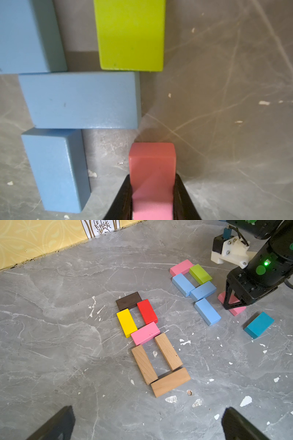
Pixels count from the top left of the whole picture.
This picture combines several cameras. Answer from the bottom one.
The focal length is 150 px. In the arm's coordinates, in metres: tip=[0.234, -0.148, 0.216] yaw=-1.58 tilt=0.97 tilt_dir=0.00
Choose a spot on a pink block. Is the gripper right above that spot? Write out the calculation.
Pink block: at (180, 266)
Where the gripper would land: (149, 415)
Error right in the image ~ 0.093 m
Error up in the image ~ 0.334 m
Image right, in the arm's axes = (cos(yaw), sin(yaw)) = (cos(-1.58), sin(-1.58)) = (-0.009, -1.000)
Image up, in the arm's axes = (-sin(yaw), cos(yaw)) = (1.000, -0.009)
Move = error right * image right + error up * image up = 0.093 * (-0.009, -1.000) + 0.334 * (1.000, -0.009) = (0.333, -0.096) m
Goal = tip + move = (0.234, -0.148) + (0.333, -0.096) = (0.567, -0.244) m
Length of the move = sqrt(0.333**2 + (-0.096)**2) = 0.347 m
Lined up (within 0.02 m)? 0.347 >= 0.02, so no
